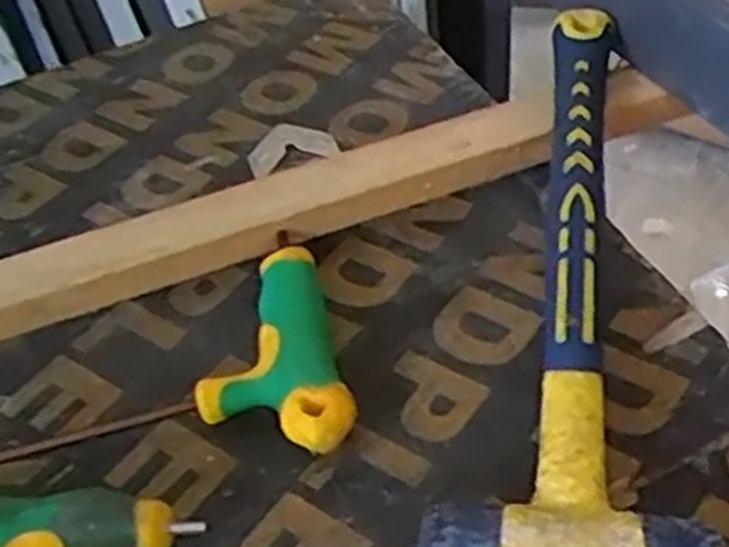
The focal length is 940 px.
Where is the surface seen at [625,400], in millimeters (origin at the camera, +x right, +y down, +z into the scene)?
(84, 41, 299)

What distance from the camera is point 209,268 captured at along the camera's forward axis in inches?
14.18

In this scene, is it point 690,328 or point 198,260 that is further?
point 198,260

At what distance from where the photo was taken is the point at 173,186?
403 mm

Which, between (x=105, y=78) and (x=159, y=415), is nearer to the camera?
(x=159, y=415)

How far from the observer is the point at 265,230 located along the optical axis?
0.36 metres

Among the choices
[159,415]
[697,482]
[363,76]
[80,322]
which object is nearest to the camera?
[697,482]

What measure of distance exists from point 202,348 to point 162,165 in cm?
11.1

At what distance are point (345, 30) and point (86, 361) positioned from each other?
8.83 inches

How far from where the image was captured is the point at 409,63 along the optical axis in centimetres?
44.6

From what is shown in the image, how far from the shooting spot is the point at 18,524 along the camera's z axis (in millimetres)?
272

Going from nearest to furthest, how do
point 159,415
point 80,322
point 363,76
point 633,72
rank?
1. point 159,415
2. point 80,322
3. point 633,72
4. point 363,76

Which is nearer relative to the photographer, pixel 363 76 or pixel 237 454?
pixel 237 454

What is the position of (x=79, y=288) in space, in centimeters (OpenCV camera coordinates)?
(-10.3, 0.5, 34.5)

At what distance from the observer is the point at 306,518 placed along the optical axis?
0.924 ft

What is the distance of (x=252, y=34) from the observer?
1.572 ft

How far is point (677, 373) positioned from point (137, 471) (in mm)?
177

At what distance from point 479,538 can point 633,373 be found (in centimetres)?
9.5

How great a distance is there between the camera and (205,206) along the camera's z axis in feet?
1.19

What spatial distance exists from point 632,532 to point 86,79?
1.137 feet

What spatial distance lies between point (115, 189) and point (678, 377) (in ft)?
0.79

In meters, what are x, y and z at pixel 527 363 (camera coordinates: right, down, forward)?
(0.055, 0.030, 0.313)

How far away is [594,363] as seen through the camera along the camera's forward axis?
285 millimetres
